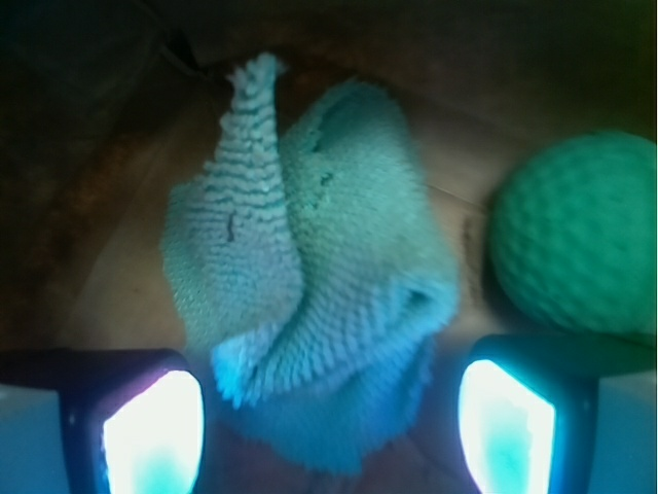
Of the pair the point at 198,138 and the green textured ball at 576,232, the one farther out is the point at 198,138.
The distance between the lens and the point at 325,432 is seven centimetres.
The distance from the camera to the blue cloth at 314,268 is six centimetres.
